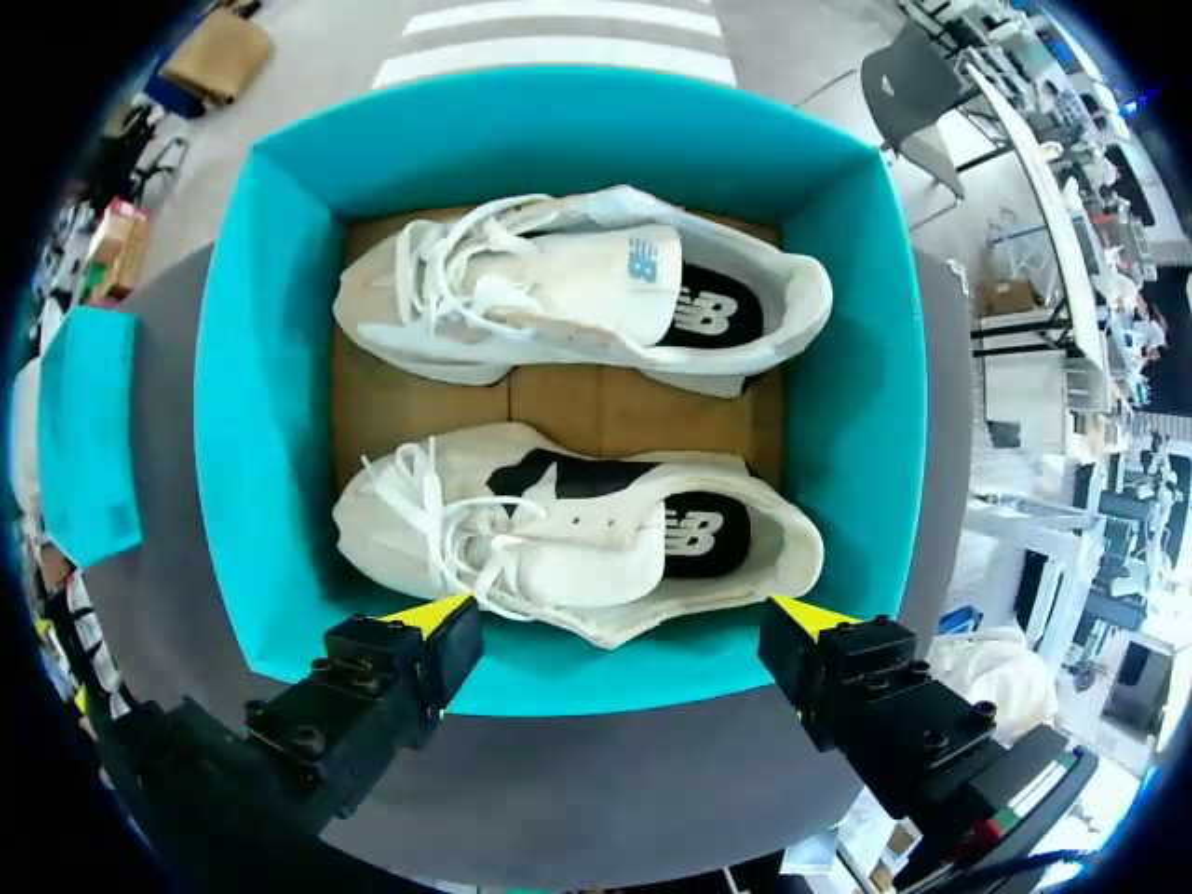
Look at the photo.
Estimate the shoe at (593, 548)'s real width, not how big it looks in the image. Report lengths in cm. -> Close to 8.6 centimeters.
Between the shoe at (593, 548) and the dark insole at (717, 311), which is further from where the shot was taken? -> Looks like the dark insole.
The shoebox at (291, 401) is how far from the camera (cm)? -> About 18.4 centimeters from the camera.
